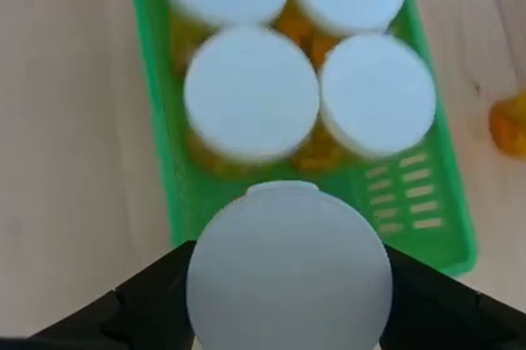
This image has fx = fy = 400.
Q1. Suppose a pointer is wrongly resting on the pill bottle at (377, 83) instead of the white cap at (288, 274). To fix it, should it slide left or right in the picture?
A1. Left.

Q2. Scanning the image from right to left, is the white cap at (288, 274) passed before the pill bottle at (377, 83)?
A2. No.

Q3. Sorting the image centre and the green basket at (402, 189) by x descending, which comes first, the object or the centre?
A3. The object.

